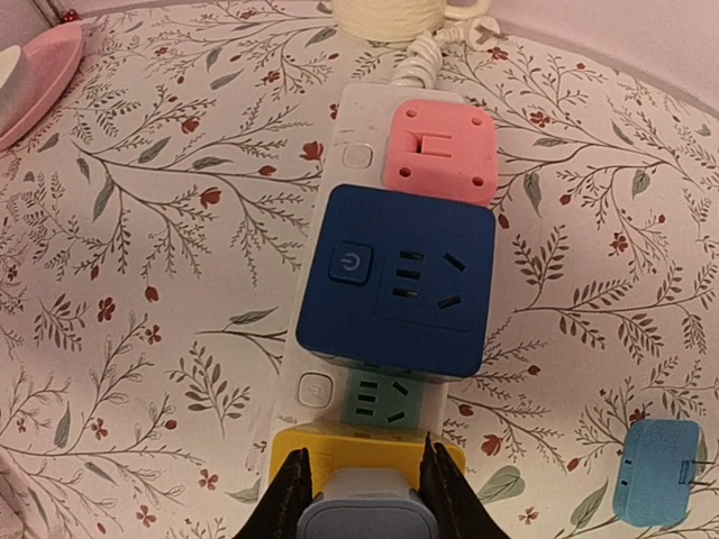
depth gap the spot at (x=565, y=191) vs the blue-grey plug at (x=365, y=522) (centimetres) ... 16.5
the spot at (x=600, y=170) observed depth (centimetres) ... 23.2
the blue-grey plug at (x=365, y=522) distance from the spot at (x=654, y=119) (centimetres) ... 36.1
